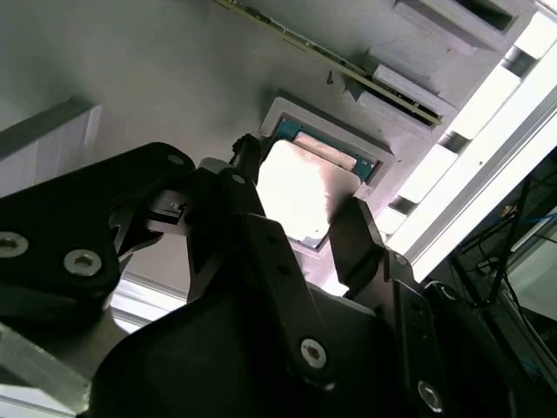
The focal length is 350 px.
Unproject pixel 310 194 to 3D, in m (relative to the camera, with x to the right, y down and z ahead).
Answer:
(0.015, -0.005, 0.155)

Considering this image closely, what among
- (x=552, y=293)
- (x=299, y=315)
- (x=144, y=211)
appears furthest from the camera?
(x=552, y=293)

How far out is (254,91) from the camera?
14.8 cm

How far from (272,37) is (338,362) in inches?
4.73

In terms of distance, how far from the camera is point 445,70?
0.457ft

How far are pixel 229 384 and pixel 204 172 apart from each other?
7.2cm

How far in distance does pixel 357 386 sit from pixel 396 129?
0.376ft

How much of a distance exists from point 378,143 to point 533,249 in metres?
1.192

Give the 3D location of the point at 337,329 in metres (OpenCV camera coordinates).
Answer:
(0.014, 0.030, 0.083)

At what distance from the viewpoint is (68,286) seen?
0.200ft

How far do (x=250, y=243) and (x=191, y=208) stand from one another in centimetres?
3.3

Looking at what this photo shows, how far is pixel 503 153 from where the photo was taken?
0.165 m

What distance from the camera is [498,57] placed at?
13.6 cm

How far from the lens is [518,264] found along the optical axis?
1.094 meters

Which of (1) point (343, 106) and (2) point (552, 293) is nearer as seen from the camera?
(1) point (343, 106)

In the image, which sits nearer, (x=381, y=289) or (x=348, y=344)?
(x=348, y=344)

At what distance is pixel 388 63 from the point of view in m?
0.139

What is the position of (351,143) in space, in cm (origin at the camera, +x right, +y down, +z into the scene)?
(3.1, -2.6, 14.5)

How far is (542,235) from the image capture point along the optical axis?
3.382ft

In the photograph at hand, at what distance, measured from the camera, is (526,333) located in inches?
37.05

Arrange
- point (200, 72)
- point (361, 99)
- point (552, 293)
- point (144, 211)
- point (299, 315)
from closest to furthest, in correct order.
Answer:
point (299, 315)
point (144, 211)
point (361, 99)
point (200, 72)
point (552, 293)

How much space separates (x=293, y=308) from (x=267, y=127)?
0.290ft

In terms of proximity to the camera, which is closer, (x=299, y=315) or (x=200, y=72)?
(x=299, y=315)
